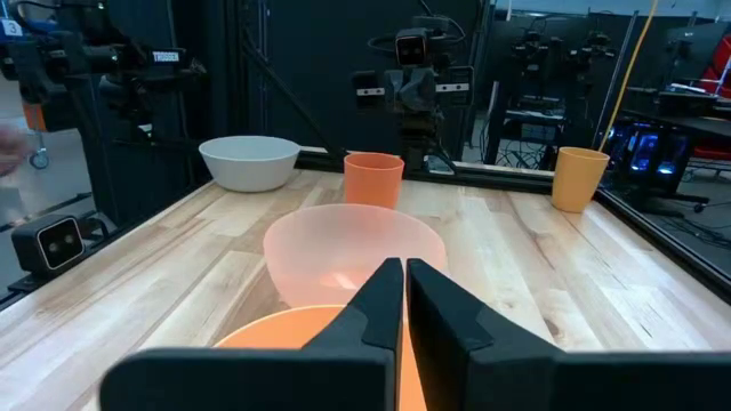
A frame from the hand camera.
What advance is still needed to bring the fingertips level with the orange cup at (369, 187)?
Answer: 37.5 centimetres.
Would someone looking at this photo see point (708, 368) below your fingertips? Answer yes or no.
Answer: Yes.
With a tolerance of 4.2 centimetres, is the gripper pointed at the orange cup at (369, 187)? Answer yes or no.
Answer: no
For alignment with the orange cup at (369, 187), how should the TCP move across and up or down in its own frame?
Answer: Left by 0.9 centimetres and down by 9.2 centimetres.
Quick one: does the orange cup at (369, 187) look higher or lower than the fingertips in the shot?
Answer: Higher.
